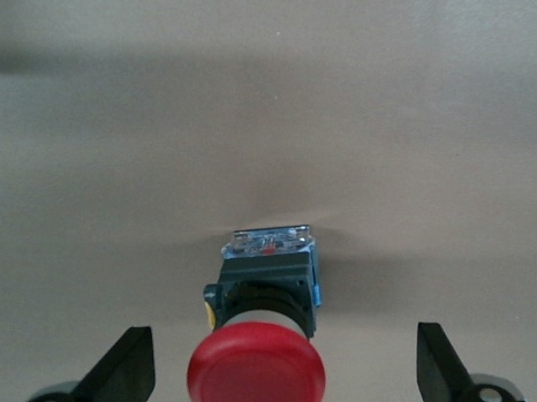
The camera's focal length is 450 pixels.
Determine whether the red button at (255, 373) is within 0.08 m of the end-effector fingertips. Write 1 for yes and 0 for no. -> 1
